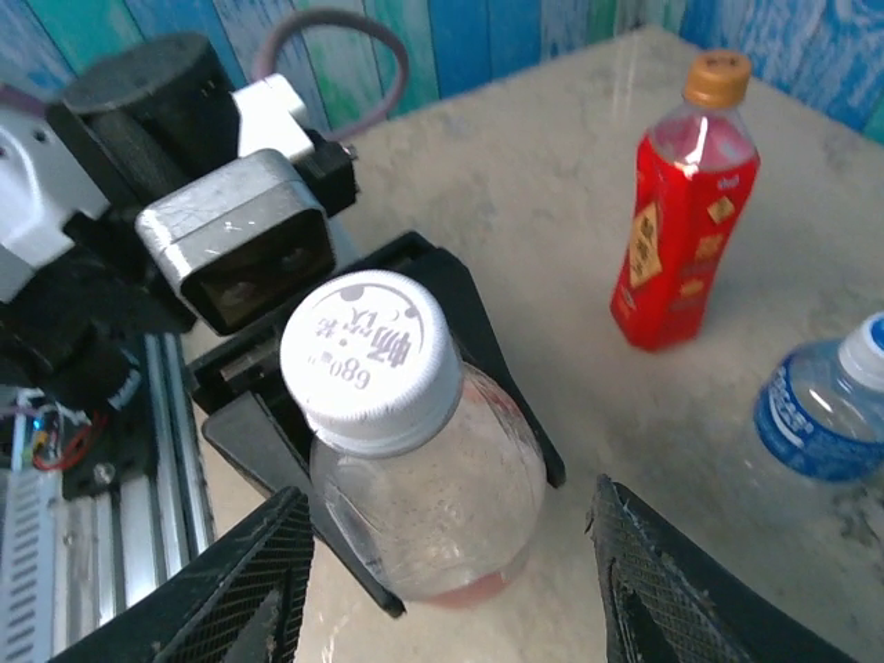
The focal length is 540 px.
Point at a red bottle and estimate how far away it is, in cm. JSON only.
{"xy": [698, 162], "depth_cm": 29.7}
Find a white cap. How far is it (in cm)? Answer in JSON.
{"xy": [369, 359], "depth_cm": 9.0}
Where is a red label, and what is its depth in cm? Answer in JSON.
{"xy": [688, 210], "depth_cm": 31.4}
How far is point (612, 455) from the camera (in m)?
0.383
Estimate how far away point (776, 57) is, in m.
0.626
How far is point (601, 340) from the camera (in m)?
0.443
